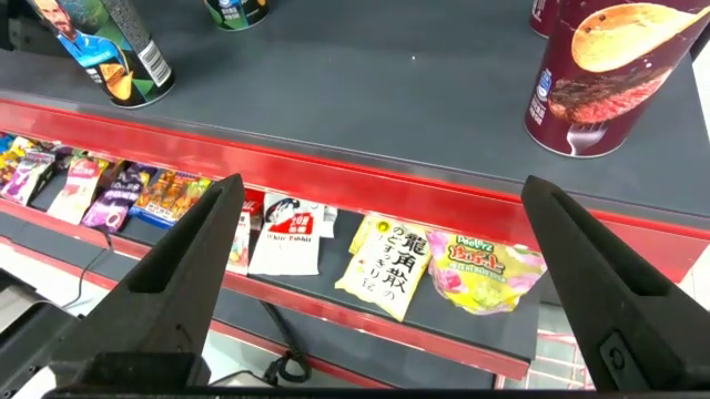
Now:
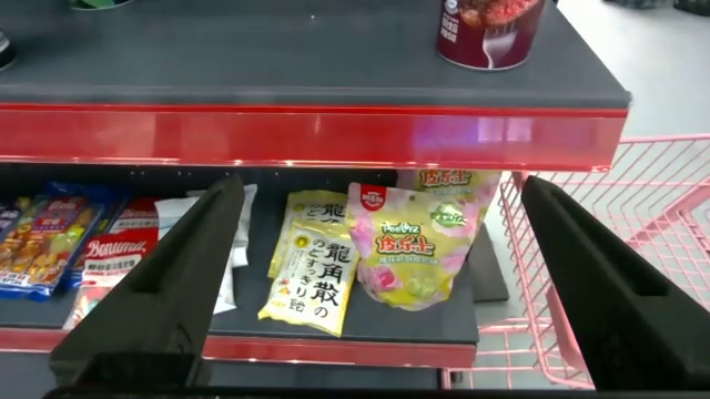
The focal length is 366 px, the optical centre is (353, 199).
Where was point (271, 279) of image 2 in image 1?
[351, 255]
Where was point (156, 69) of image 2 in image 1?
[272, 109]
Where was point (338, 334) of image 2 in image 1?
[401, 318]
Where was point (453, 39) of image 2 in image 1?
[538, 121]
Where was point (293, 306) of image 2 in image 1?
[365, 284]
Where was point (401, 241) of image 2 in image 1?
[472, 254]
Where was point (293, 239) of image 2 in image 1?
[376, 223]
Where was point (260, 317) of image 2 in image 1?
[335, 287]
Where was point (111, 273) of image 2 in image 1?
hidden
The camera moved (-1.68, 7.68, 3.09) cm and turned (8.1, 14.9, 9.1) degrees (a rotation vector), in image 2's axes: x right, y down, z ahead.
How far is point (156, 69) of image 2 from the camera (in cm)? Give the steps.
In image 1: (272, 109)
Lens distortion: small
With the camera's turn undone = (272, 109) rotated by (-8.1, -14.9, -9.1) degrees = (156, 179)
Disparity in y = 179 - 69 = 110 px
Pixels from centre = 179 - 199 = -20 px
Depth = (focal length * move down - pixels from centre * move ahead) / disparity = (366 * 7.68 - (-20) * 3.09) / 110 = (2810.88 - (-61.8)) / 110 = 2872.68 / 110 = 26.1 cm
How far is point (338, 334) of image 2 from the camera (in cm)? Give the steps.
In image 1: (401, 318)
Lens distortion: small
With the camera's turn undone = (401, 318) rotated by (-8.1, -14.9, -9.1) degrees = (329, 375)
Disparity in y = 375 - 334 = 41 px
Pixels from centre = 375 - 199 = 176 px
Depth = (focal length * move down - pixels from centre * move ahead) / disparity = (366 * 7.68 - 176 * 3.09) / 41 = (2810.88 - 543.84) / 41 = 2267.04 / 41 = 55.3 cm
